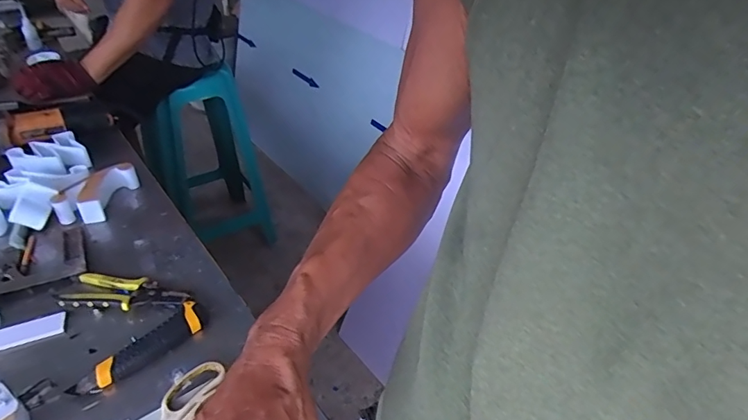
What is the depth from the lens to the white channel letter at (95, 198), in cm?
76.1
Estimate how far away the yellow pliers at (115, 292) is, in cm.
61.0
